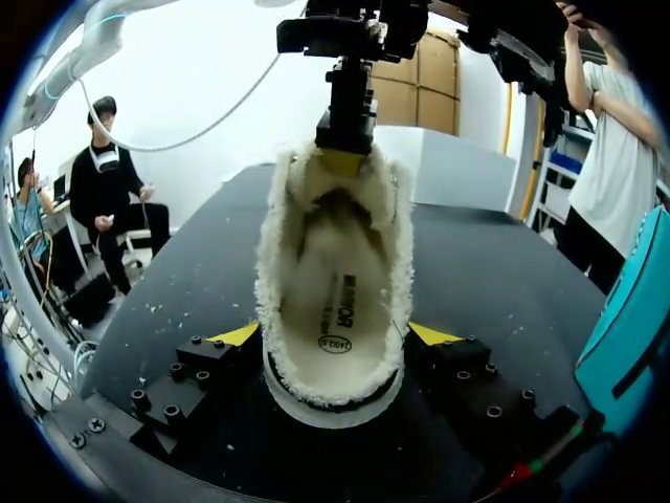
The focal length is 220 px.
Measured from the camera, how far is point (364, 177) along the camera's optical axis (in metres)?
0.12

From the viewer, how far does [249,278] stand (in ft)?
0.59

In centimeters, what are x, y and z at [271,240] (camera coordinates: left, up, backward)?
(3.1, 0.4, -10.8)

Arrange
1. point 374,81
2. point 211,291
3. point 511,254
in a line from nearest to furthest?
point 211,291 < point 511,254 < point 374,81

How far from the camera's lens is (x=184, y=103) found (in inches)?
43.15

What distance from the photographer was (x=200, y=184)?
57.07 inches

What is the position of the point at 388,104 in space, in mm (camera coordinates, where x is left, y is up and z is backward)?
(-359, 940, -1198)

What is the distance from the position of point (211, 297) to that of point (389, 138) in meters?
0.49

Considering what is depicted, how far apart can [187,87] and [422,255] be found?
73.23 inches

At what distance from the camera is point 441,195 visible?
0.39 meters

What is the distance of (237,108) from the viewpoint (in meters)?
1.22

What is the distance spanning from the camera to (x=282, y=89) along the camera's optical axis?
1200mm

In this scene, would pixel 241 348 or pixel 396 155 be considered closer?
pixel 241 348

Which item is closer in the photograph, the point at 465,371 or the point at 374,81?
the point at 465,371

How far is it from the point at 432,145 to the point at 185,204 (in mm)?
1829

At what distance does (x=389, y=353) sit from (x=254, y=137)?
161.8cm

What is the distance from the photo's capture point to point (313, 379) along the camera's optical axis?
84 mm

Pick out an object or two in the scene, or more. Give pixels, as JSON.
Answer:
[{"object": "sneaker", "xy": [335, 271]}]
